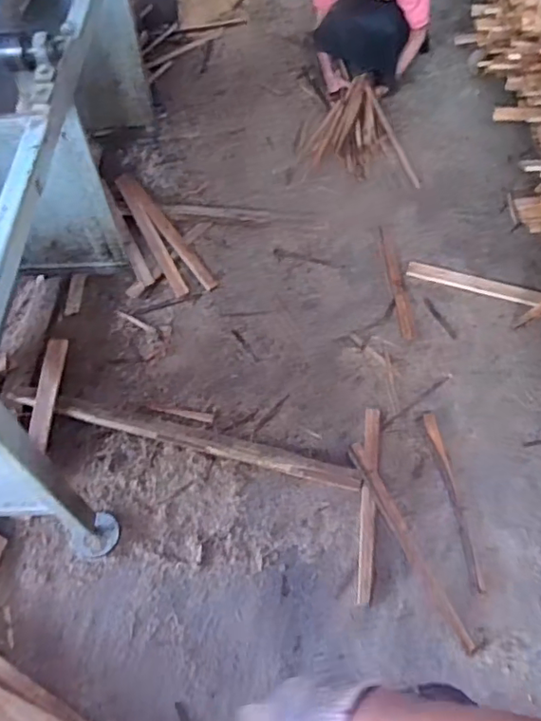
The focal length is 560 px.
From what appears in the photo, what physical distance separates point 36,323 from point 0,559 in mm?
703

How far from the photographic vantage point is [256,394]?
1.69 meters

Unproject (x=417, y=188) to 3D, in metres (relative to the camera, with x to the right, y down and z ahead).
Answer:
(0.557, -0.654, 2.133)

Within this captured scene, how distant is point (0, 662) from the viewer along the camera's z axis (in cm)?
129.7

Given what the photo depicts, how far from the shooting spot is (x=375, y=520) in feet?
4.82

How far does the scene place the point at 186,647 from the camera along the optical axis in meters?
1.32

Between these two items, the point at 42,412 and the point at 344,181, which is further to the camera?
the point at 344,181

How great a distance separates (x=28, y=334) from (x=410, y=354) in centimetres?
118.6

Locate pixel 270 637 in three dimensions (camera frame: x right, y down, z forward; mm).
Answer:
(-1, 658, 1336)

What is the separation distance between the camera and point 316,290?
1894 millimetres

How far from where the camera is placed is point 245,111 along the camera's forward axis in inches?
93.81

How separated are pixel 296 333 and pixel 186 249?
0.52 m

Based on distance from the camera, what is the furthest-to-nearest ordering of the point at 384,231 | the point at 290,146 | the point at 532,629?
the point at 290,146, the point at 384,231, the point at 532,629

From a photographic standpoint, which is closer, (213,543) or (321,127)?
(213,543)

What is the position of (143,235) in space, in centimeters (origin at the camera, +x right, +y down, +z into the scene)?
(-44.0, -43.3, 195.0)

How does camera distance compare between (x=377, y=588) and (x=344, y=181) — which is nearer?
(x=377, y=588)

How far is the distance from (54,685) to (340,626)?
0.67 m

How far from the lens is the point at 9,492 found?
1233mm

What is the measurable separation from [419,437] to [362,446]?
0.17m

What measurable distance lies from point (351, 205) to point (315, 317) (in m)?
0.53

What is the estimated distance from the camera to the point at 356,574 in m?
1.41

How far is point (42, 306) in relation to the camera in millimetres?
1797

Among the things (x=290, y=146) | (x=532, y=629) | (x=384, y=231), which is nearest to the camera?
(x=532, y=629)
